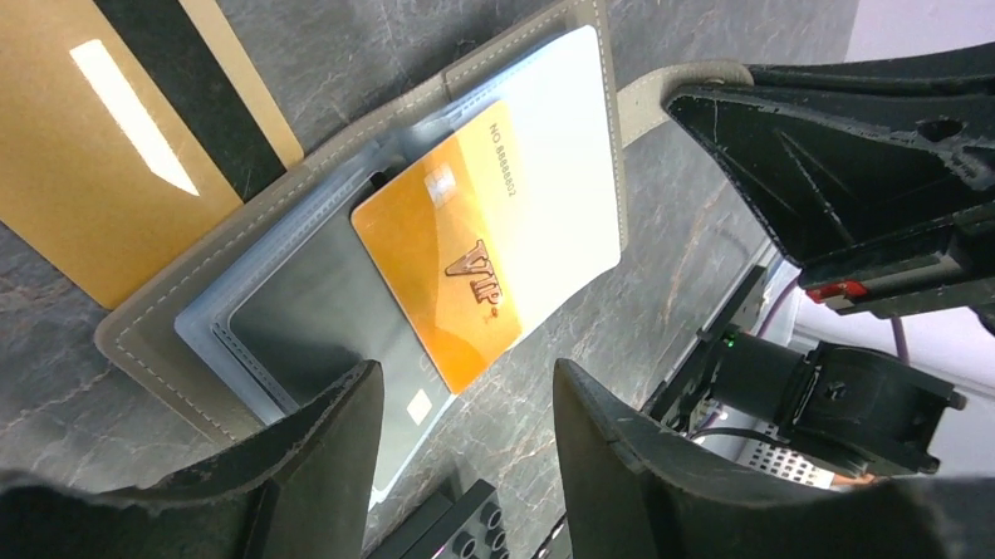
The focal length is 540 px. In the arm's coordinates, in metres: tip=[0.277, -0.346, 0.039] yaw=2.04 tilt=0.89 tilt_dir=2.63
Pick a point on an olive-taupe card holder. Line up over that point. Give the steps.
Olive-taupe card holder: at (138, 339)
Spot straight below the gripper: (415, 345)
Offset right in the picture ~ -0.066 m
Offset up in the picture ~ 0.026 m
Picture right, in the arm's axes = (cos(yaw), sin(yaw)) = (cos(2.04), sin(2.04)) = (-0.452, 0.892)
Picture up, in the arm's axes = (-sin(yaw), cos(yaw)) = (-0.892, -0.452)
Move = offset right * picture right + offset up * picture up = -0.066 * (-0.452, 0.892) + 0.026 * (-0.892, -0.452) = (0.007, -0.071) m
Goal = tip + move = (0.277, -0.346) + (0.007, -0.071) = (0.284, -0.417) m
Distance to move = sqrt(0.007**2 + (-0.071)**2) = 0.071 m
Lined up before moving (within 0.02 m)? 0.071 >= 0.02, so no
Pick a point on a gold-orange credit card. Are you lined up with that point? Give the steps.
Gold-orange credit card: at (434, 222)
Spot straight below the gripper: (415, 345)
Offset right in the picture ~ 0.006 m
Offset up in the picture ~ 0.037 m
Picture right, in the arm's axes = (cos(yaw), sin(yaw)) = (cos(2.04), sin(2.04)) = (-0.452, 0.892)
Picture up, in the arm's axes = (-sin(yaw), cos(yaw)) = (-0.892, -0.452)
Move = offset right * picture right + offset up * picture up = 0.006 * (-0.452, 0.892) + 0.037 * (-0.892, -0.452) = (-0.036, -0.011) m
Goal = tip + move = (0.277, -0.346) + (-0.036, -0.011) = (0.241, -0.357) m
Distance to move = sqrt((-0.036)**2 + (-0.011)**2) = 0.038 m
Lined up (within 0.02 m)? 0.038 >= 0.02, so no
